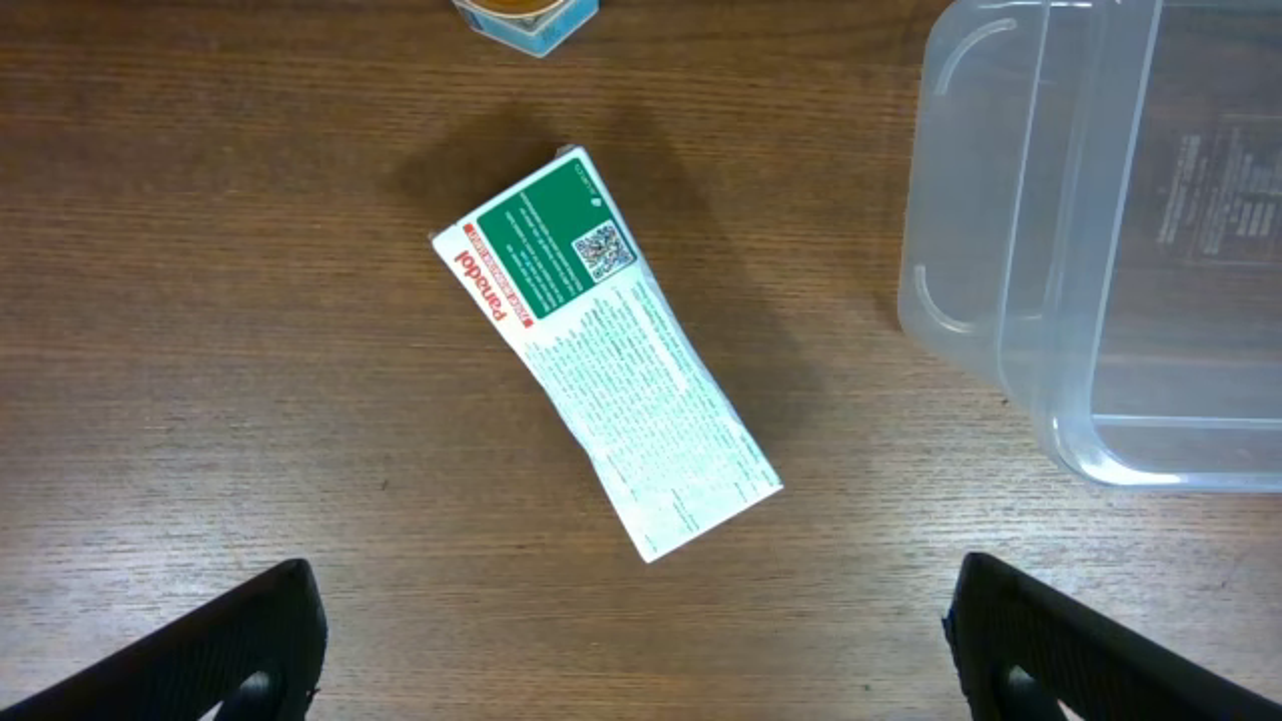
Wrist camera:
The scene depth at the green-and-white box is 19.1 cm.
The breadth of the green-and-white box is about 4.4 cm.
Physically, the green-and-white box is about 11.9 cm in length.
